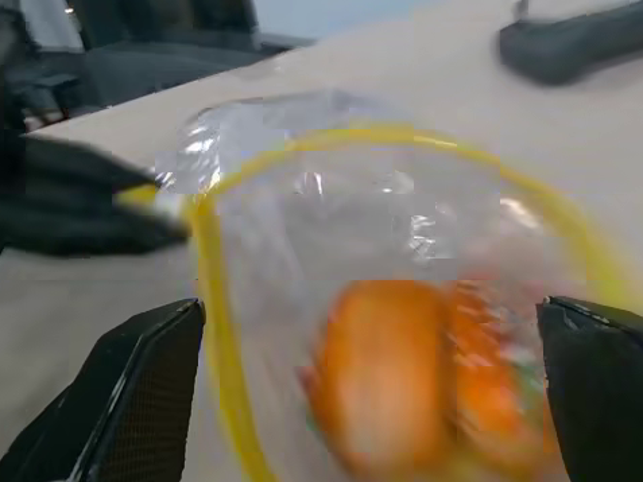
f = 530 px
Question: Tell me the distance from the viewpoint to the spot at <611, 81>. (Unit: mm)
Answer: 383

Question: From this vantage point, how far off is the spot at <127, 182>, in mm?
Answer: 183

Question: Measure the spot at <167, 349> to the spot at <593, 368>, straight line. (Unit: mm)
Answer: 63

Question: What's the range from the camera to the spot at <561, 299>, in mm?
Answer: 94

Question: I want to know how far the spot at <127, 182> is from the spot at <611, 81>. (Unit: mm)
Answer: 354

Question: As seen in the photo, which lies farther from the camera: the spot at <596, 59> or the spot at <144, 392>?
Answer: spot at <596, 59>

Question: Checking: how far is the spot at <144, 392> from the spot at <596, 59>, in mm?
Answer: 412

